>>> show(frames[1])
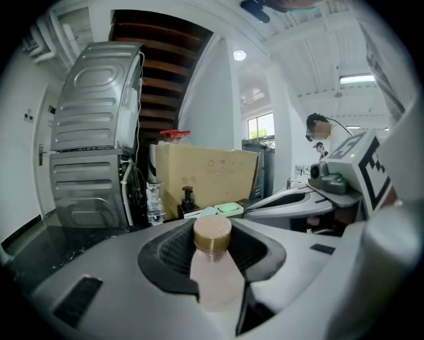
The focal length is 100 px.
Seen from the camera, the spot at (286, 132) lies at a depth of 1.10 meters.
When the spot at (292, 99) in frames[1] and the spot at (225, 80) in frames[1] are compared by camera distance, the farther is the spot at (292, 99) in frames[1].
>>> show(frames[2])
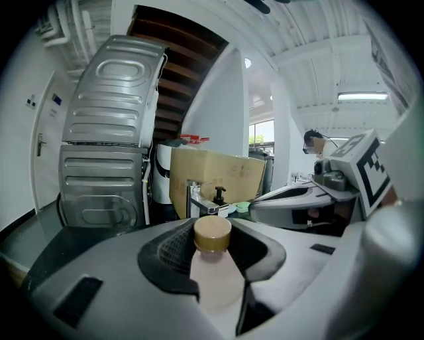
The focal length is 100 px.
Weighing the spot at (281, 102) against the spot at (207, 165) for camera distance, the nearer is the spot at (207, 165).
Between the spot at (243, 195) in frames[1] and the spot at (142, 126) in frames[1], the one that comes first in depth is the spot at (243, 195) in frames[1].
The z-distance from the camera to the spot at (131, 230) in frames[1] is 0.26 meters.
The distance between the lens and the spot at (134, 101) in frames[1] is 0.54 meters.
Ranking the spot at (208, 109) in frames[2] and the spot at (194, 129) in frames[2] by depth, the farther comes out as the spot at (194, 129) in frames[2].
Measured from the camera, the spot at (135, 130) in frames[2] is 0.44 meters away.
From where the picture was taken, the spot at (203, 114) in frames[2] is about 1.52 meters away.
